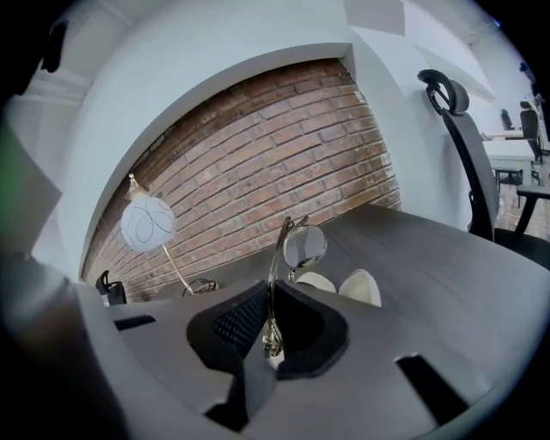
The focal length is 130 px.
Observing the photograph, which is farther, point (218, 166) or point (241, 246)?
point (241, 246)

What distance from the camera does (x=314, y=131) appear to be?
1.478 ft

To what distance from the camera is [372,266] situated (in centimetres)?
22.3

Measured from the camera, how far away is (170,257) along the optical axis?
0.320m

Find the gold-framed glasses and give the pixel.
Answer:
(305, 247)

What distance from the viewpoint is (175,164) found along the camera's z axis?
0.485 metres

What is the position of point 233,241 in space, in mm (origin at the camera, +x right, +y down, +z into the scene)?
(-193, 114, 556)

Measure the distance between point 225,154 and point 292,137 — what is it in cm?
27.4

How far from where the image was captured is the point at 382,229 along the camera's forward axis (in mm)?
308

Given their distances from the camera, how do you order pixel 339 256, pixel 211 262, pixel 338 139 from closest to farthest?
pixel 339 256, pixel 338 139, pixel 211 262

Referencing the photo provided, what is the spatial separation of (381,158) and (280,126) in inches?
18.11

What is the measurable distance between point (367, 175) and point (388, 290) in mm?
482

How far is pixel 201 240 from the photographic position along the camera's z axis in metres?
0.561

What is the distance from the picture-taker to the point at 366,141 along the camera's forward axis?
1.468ft

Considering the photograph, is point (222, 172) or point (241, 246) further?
point (241, 246)

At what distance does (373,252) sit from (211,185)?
59.7 cm

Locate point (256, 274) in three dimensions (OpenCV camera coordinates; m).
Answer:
(-0.065, 0.188, 0.395)

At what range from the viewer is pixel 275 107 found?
0.432 meters
